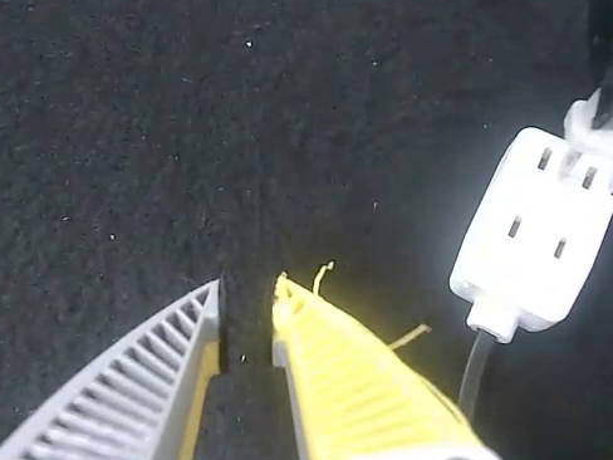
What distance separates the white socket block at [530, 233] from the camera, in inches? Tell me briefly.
6.0 inches from the camera.

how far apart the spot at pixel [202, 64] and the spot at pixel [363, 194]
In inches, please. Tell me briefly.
About 3.1 inches.

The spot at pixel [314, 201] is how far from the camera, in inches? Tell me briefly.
7.2 inches or so.

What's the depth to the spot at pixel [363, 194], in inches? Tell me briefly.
Approximately 7.2 inches.

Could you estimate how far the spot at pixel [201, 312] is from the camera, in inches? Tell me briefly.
Somewhere near 4.8 inches.

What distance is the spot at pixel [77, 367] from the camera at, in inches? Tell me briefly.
Close to 6.6 inches.

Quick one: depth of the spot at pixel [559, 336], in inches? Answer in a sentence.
It's about 6.4 inches away.

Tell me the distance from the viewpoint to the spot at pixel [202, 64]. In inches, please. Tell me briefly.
About 8.1 inches from the camera.

